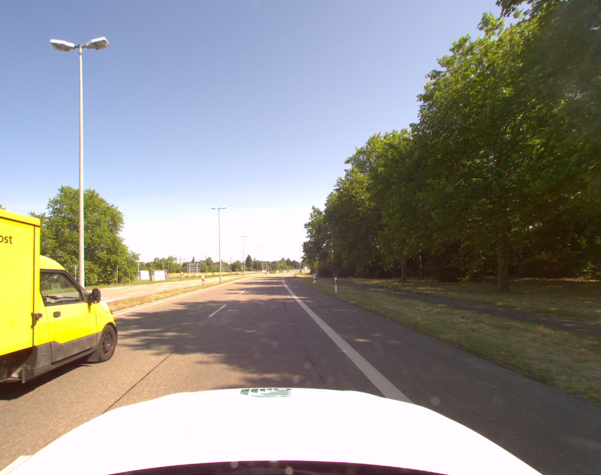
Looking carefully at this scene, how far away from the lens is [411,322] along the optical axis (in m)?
8.92

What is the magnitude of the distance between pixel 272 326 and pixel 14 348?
6.08 meters

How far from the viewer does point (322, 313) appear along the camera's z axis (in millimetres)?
11018

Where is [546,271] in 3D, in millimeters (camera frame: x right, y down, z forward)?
(27123, 4010, 39101)

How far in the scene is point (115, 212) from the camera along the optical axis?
51.2 metres

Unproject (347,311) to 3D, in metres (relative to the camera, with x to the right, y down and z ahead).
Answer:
(1.63, 2.69, 11.64)

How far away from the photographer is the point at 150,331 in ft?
25.8

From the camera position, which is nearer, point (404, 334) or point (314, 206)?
point (404, 334)

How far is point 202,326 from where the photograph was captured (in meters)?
8.48

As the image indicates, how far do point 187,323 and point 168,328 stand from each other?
0.92 m

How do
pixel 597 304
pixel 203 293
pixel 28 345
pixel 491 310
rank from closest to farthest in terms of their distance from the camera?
1. pixel 28 345
2. pixel 491 310
3. pixel 597 304
4. pixel 203 293

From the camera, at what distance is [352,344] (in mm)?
6587

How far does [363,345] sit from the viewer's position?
255 inches

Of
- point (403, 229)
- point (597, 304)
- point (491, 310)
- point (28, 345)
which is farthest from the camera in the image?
point (403, 229)

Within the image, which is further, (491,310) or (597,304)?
(597,304)

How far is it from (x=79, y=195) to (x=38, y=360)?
974 cm

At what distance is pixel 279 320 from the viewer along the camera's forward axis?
9.54 meters

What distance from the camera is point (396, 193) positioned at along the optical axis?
77.9 feet

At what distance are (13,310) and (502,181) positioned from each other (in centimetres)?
2248

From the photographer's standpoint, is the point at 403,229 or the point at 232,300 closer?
the point at 232,300

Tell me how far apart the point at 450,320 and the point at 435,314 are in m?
1.10

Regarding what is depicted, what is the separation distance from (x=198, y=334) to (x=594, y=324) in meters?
10.7

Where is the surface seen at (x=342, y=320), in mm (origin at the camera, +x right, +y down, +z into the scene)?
(1188, 2480, 9558)
